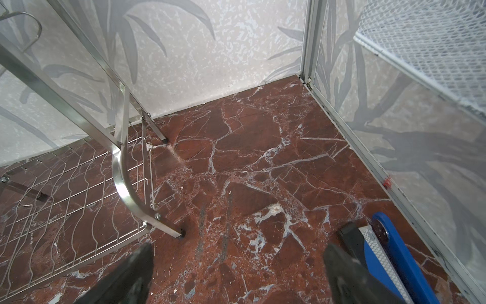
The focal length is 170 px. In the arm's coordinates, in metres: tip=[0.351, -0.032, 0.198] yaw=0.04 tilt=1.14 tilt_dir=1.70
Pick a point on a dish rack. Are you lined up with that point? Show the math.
Dish rack: at (68, 222)
Where the gripper would land if lowered vertically: (262, 279)
Offset right in the picture: about -0.395 m
Offset up in the picture: about 0.102 m
Picture right, in the arm's axes = (cos(yaw), sin(yaw)) = (cos(0.04), sin(0.04)) = (0.999, 0.040)
Picture up, in the arm's axes = (-sin(yaw), cos(yaw)) = (-0.040, 0.999)
Move = offset right * picture right + offset up * picture up = -0.395 * (0.999, 0.040) + 0.102 * (-0.040, 0.999) = (-0.399, 0.086) m
Goal = tip + move = (0.351, -0.032) + (-0.399, 0.086) = (-0.048, 0.054) m
Distance to move = sqrt((-0.399)^2 + 0.086^2) = 0.408 m
Lined up (within 0.02 m)? 0.408 >= 0.02, so no
